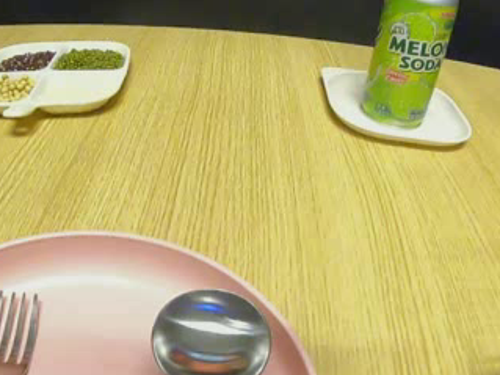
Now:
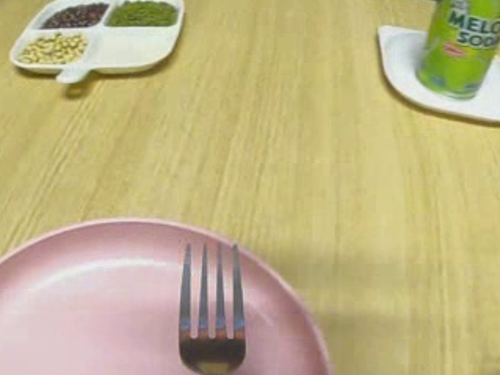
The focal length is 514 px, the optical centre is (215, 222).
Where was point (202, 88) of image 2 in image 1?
[150, 125]
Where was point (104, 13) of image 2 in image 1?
[51, 59]
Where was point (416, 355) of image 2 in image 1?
[399, 362]
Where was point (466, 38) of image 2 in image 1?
[408, 63]
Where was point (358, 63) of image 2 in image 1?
[303, 100]
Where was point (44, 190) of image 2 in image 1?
out of view
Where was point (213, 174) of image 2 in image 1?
[164, 199]
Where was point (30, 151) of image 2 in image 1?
out of view
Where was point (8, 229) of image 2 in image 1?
out of view
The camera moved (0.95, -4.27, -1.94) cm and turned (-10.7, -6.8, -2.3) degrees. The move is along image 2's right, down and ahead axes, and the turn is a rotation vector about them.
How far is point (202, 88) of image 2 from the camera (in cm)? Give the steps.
Same point in image 1: (150, 125)
Lens distortion: too large to triangulate
Depth ≈ 41.6 cm
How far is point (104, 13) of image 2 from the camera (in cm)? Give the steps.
Same point in image 1: (51, 59)
Lens distortion: too large to triangulate
Depth ≈ 48.0 cm
